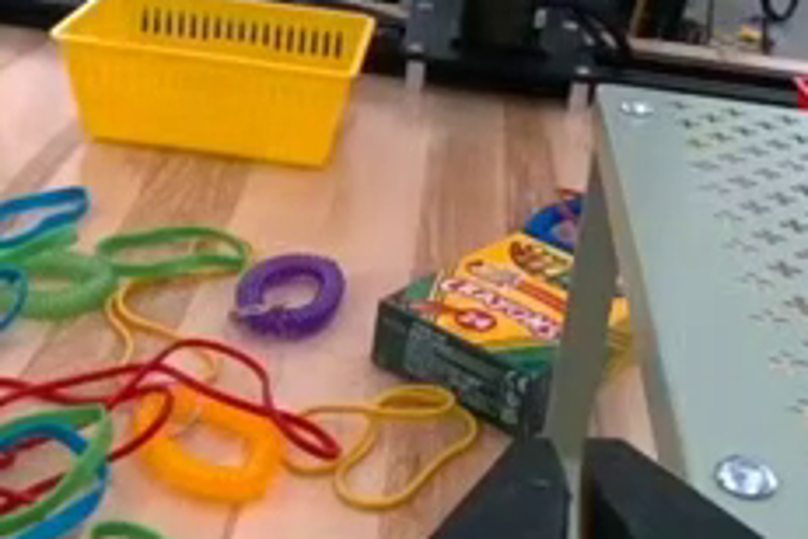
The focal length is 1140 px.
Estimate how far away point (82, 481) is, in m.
0.348
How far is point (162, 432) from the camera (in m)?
0.381
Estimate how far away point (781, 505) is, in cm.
16.7
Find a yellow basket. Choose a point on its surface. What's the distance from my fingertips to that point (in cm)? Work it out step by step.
Where the fingertips would meet: at (572, 485), depth ≈ 10.9 cm
Yellow basket: at (208, 71), depth ≈ 56.4 cm
Forward = object depth - fingertip depth = 56.4 - 10.9 = 45.5 cm
Right of the fingertips ≈ -13.7 cm
Down from the fingertips ≈ -12.8 cm
Straight-line distance = sqrt(forward^2 + right^2 + down^2) = sqrt(45.5^2 + (-13.7)^2 + (-12.8)^2) = 49.2 cm
